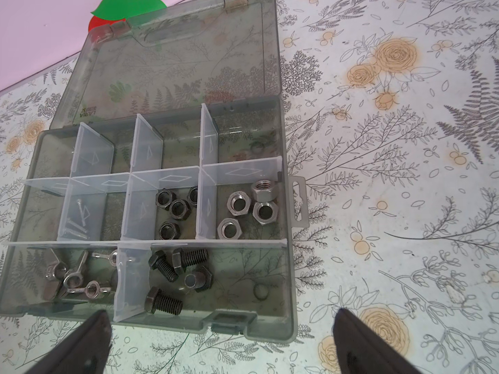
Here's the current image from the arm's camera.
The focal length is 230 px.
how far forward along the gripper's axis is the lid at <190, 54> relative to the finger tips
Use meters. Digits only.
0.316

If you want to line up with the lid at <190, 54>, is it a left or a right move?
left

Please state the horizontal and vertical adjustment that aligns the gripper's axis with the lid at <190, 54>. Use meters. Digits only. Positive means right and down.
(-0.049, -0.109)

